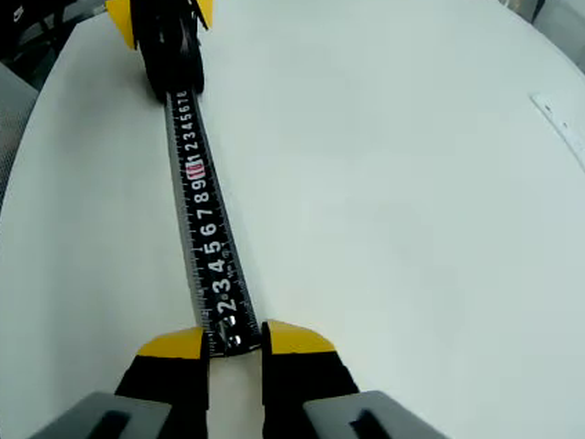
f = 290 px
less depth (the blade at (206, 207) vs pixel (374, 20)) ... the blade at (206, 207)
